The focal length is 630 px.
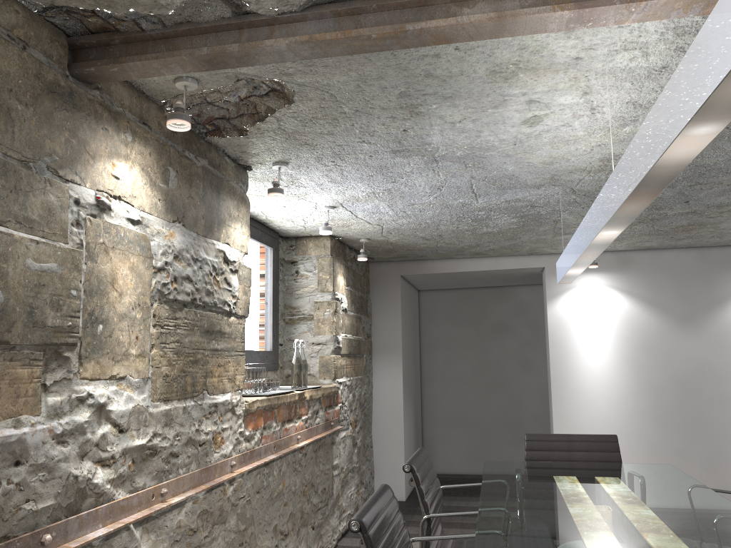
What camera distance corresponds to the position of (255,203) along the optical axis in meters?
3.67

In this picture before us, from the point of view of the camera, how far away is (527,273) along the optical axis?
602 centimetres

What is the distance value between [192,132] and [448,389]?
5.10 meters

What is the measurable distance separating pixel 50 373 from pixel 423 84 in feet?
4.68

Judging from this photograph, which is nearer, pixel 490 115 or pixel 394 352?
pixel 490 115

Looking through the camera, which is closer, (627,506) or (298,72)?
(298,72)

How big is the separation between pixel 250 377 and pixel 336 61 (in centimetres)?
176

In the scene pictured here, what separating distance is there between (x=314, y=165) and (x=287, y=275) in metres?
1.78

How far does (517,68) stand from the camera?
6.58ft

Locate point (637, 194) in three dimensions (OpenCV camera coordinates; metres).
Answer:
(0.65, -0.19, 1.52)

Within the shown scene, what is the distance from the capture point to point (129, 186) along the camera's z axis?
6.64 feet

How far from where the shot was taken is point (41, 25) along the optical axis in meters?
1.66

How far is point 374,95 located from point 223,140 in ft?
2.47

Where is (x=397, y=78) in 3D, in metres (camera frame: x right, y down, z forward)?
(0.10, -0.64, 2.06)

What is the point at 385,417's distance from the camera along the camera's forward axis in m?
5.72

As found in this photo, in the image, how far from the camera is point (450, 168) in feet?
9.96

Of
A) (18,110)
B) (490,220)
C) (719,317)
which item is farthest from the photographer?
(719,317)

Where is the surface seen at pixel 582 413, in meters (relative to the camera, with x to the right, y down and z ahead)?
(1.84, 1.19, 5.38)

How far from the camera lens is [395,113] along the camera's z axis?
236cm

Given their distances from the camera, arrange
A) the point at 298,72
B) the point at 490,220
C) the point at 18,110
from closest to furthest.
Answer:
the point at 18,110, the point at 298,72, the point at 490,220

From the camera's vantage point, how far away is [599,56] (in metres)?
1.93

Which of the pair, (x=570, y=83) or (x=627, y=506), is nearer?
(x=570, y=83)

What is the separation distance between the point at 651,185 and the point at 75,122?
4.98 feet
